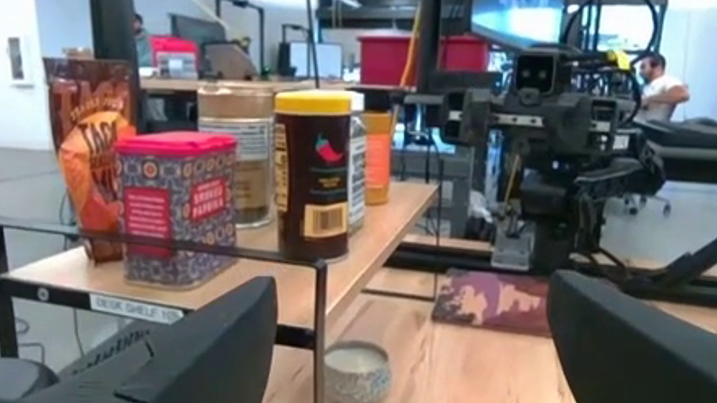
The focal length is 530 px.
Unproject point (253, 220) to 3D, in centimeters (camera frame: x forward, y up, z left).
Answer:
(41.9, -1.5, 8.3)

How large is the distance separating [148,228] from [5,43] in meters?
6.04

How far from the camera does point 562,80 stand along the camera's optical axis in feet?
1.89

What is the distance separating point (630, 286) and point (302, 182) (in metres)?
0.54

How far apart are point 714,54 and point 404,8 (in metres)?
2.91

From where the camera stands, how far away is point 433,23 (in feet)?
3.75

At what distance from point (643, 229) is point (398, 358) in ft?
10.72

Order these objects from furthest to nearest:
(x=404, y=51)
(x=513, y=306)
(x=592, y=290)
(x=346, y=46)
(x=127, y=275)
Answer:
(x=346, y=46)
(x=404, y=51)
(x=513, y=306)
(x=127, y=275)
(x=592, y=290)

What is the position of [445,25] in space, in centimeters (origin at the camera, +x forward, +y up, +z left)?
(117.3, 39.2, -19.4)

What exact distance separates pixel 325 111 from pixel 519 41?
102.6 cm

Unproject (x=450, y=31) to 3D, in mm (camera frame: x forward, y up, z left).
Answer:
(1177, 379, -205)

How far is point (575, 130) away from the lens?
0.52m

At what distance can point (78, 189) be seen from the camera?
1.025 ft

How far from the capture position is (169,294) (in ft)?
0.94

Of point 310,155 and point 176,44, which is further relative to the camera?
point 176,44

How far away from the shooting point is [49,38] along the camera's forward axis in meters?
5.16

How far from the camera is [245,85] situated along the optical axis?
40.4 centimetres

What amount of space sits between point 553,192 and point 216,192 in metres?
0.50

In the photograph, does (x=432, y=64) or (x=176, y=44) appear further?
(x=176, y=44)

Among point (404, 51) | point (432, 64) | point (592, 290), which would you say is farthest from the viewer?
point (404, 51)

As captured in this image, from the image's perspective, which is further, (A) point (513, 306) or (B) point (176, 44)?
(B) point (176, 44)

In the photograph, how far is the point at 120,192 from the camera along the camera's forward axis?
11.28 inches

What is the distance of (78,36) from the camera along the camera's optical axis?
534.8cm
